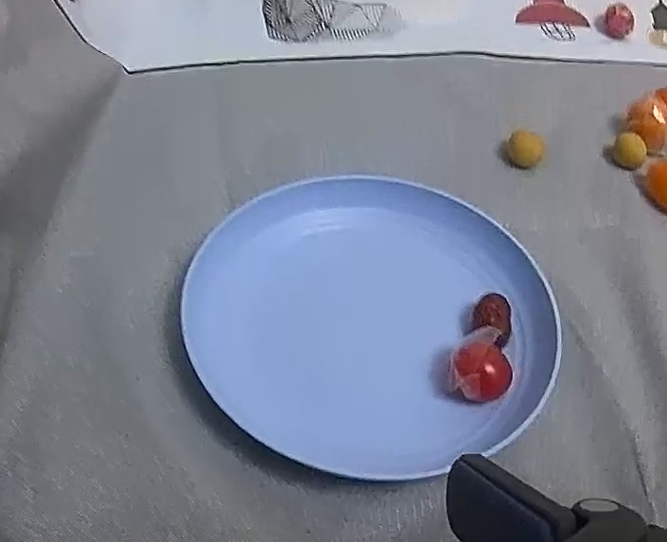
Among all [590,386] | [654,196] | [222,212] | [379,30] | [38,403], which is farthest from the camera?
[379,30]

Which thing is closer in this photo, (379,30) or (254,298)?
(254,298)

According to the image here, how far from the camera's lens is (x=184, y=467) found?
306 mm

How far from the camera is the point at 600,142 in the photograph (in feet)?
1.707

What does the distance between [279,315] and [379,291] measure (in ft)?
0.194

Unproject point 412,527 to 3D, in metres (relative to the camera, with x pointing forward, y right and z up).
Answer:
(0.304, 0.039, -0.115)

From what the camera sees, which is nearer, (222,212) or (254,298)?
(254,298)

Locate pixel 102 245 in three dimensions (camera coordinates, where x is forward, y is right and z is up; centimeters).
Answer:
(40.2, -13.6, 1.6)

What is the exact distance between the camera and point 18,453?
0.299 metres

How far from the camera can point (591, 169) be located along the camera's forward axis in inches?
19.54

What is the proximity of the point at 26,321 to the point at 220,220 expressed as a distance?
5.40 inches

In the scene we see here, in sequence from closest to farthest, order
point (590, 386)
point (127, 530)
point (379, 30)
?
point (127, 530), point (590, 386), point (379, 30)

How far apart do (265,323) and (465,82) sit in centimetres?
29.8

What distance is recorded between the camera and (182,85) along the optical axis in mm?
529

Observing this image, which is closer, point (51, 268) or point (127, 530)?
point (127, 530)

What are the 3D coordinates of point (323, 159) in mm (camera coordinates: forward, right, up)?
(481, -6, 77)

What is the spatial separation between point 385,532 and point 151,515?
0.104 m

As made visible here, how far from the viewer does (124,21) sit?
22.17 inches

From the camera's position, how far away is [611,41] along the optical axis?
0.624 m

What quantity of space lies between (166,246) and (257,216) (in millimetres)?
57

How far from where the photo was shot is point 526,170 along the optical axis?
0.491m

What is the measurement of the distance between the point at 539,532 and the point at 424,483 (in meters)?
0.223

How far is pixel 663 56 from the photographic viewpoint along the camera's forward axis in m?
0.618
